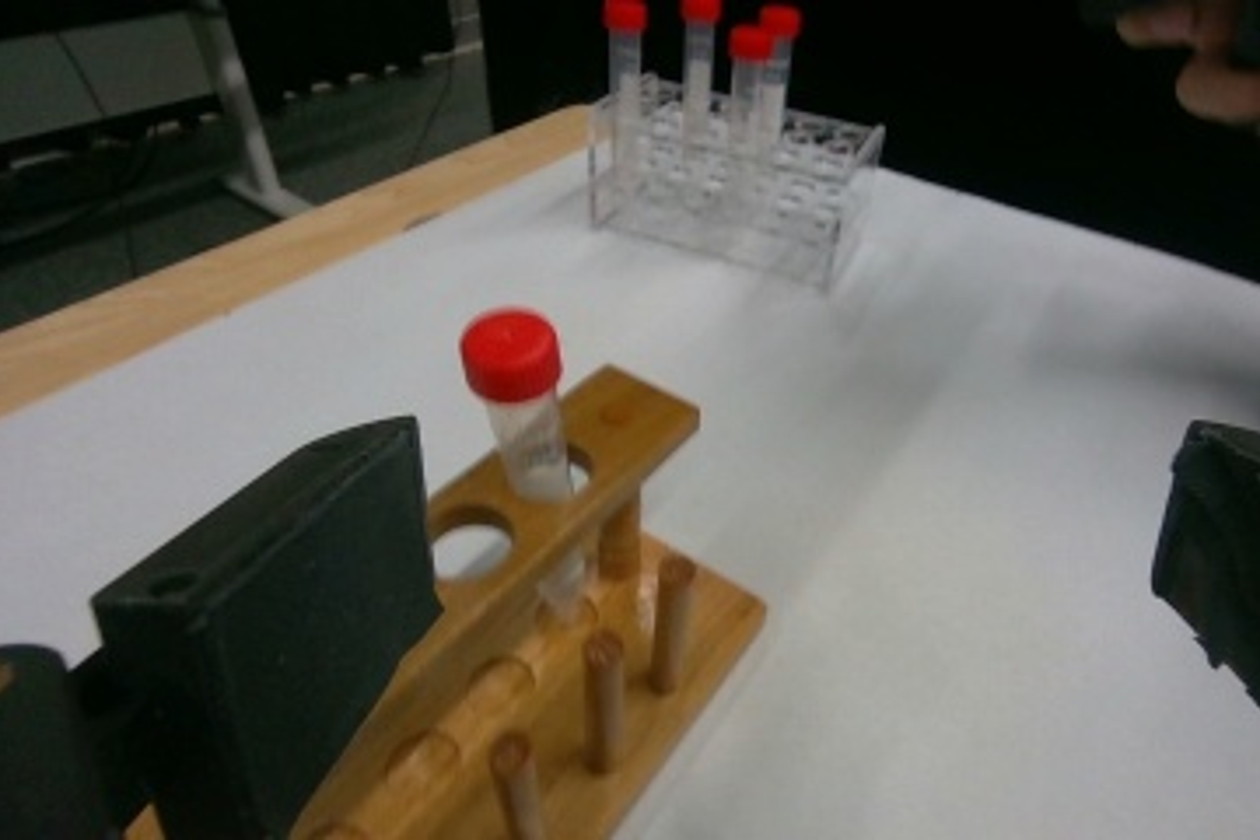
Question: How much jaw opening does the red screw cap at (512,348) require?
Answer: About 0.8 in.

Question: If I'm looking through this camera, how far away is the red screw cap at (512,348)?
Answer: About 6.4 in.

